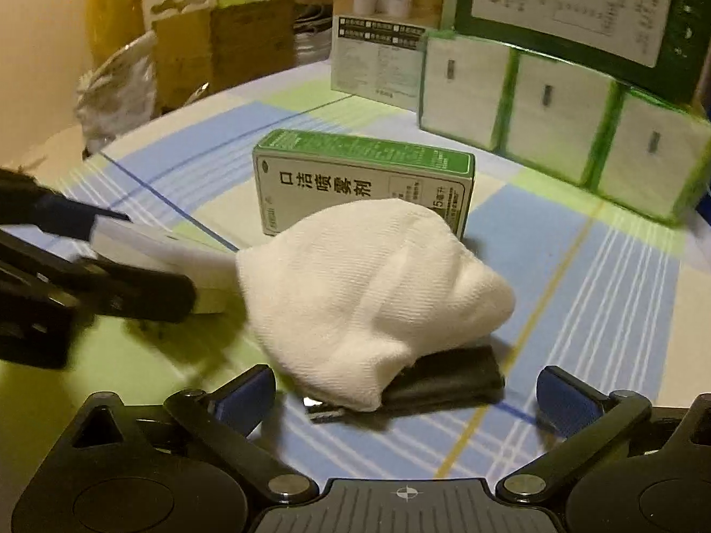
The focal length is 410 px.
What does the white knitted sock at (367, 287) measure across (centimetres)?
8.3 centimetres
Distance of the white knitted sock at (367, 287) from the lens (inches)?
5.7 inches
